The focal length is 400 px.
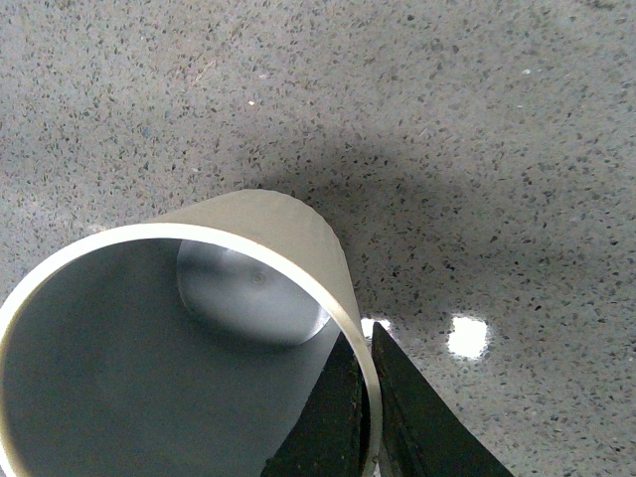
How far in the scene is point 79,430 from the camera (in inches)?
3.71

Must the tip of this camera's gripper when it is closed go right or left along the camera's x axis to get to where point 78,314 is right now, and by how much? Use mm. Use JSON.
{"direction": "left", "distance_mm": 67}

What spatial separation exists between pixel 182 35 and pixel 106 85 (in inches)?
1.95

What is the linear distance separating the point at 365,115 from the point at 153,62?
0.368 ft

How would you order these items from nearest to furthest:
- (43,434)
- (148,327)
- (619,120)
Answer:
(43,434) < (148,327) < (619,120)

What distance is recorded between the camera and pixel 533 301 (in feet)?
0.562

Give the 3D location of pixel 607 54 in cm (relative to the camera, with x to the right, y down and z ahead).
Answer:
(11.7, -7.6, 15.8)

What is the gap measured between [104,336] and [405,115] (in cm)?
14.5

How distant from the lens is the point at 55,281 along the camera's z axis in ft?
0.257

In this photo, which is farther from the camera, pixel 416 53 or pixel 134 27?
pixel 134 27

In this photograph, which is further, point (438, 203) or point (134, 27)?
point (134, 27)

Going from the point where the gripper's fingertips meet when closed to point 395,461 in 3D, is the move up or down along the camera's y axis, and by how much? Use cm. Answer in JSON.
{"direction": "down", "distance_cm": 1.7}

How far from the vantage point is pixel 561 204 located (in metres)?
0.166

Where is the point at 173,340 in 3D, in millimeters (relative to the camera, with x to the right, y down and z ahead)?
(-54, 36, 148)

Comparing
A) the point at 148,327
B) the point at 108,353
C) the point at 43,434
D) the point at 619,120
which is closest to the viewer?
the point at 43,434

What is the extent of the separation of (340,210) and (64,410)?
0.129m

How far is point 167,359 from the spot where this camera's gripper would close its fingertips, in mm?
73

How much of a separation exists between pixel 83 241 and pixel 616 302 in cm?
19.4

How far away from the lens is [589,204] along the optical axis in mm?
164

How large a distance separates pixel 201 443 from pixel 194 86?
16.1 centimetres

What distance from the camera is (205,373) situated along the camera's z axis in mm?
145

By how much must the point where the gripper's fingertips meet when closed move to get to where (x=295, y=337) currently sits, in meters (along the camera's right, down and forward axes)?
(-0.018, 0.020, 0.078)

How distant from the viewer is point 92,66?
0.207 meters

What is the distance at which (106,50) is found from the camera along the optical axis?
8.05 inches

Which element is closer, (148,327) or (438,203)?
(148,327)

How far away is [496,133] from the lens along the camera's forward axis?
0.554 feet

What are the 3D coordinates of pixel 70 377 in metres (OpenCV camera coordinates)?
(-0.061, 0.033, 0.096)
